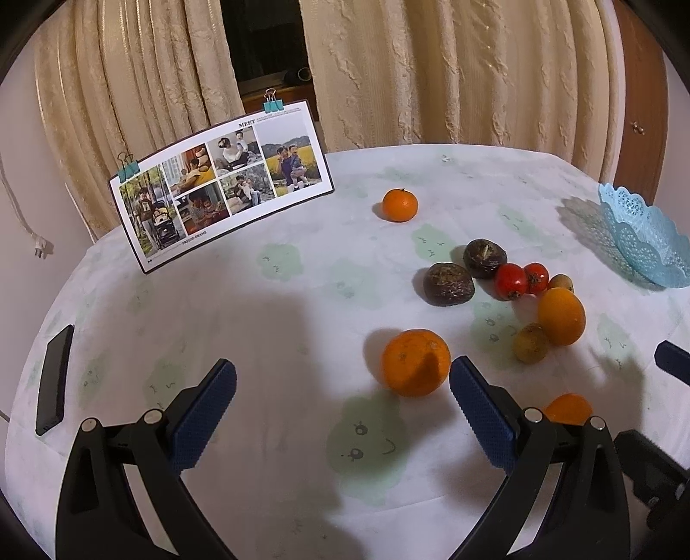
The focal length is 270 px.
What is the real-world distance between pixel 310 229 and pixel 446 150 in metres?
0.318

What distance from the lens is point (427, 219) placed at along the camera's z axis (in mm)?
282

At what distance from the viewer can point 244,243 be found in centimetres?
29.4

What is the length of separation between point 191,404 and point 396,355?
4.01 inches

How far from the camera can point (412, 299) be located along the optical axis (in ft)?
0.659

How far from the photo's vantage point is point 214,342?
193 mm

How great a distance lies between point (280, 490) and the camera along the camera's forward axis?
0.363 ft

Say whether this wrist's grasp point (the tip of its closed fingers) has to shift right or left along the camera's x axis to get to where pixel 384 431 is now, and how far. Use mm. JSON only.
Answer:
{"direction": "right", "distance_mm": 24}

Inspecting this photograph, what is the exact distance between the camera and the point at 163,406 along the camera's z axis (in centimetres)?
15.1

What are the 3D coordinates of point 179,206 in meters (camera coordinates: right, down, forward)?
(-0.208, -0.099, 0.282)

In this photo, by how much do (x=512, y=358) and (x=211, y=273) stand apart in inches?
11.33

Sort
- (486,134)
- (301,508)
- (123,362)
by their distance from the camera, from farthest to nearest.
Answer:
(486,134), (123,362), (301,508)

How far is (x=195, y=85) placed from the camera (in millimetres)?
400

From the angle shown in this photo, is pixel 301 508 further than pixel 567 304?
No

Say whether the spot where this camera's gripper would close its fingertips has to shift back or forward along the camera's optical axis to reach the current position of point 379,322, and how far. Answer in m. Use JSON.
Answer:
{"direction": "forward", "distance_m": 0.058}

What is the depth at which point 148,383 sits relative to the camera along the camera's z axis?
16.6 cm

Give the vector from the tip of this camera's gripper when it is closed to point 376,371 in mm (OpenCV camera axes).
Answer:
(21, 20, 30)

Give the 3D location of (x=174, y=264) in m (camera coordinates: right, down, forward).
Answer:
(-0.216, -0.025, 0.291)

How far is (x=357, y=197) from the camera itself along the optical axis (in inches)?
13.36

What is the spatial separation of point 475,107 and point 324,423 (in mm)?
818

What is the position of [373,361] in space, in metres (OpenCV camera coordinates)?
(0.020, 0.050, 0.166)

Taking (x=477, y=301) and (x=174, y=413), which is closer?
(x=174, y=413)

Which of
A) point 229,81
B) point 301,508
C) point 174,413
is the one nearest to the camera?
point 174,413

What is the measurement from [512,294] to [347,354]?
0.431 ft

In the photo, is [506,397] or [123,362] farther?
[123,362]

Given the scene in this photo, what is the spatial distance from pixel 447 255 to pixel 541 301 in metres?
0.102

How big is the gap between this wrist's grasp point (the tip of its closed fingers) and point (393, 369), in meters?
0.029
